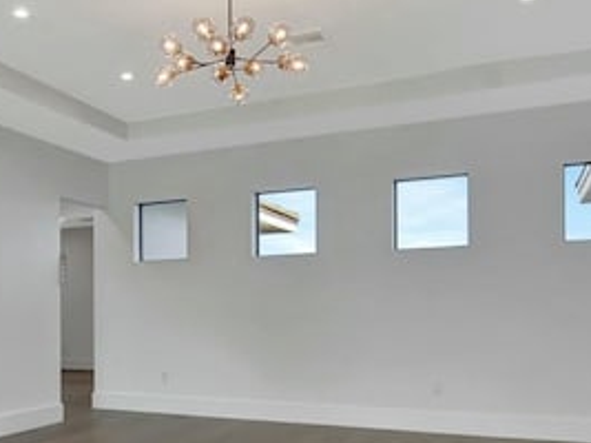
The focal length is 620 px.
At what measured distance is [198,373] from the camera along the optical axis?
7.11 metres

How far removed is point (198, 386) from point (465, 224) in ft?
11.2

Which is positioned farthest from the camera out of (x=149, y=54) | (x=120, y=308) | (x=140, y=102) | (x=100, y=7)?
(x=120, y=308)

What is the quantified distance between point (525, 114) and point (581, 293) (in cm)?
177

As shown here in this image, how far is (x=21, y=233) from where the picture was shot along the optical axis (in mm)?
6234

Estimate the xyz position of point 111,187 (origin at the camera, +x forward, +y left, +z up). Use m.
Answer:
(7.85, 2.36, 0.42)

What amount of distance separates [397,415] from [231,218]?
9.37ft

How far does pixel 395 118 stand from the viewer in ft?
21.5

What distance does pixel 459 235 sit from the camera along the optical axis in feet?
21.5

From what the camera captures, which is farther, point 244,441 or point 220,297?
point 220,297

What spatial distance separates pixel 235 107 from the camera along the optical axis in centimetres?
666

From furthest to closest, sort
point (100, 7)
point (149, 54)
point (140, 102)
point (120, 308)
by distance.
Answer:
point (120, 308) > point (140, 102) > point (149, 54) > point (100, 7)

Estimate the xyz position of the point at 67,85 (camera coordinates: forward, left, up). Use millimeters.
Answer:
(5772, 2127, 1235)

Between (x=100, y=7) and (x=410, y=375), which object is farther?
(x=410, y=375)

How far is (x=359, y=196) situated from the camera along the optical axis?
22.5 ft

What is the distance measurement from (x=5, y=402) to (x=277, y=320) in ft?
9.89

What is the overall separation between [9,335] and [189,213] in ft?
8.34

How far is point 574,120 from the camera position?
635cm

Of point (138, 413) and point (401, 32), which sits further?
point (138, 413)

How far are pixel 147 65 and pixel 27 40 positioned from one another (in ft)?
3.30

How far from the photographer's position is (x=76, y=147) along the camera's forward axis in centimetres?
707

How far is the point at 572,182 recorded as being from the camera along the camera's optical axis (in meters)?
6.32

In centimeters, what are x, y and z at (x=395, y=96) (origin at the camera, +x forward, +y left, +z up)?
(613, -86, 110)
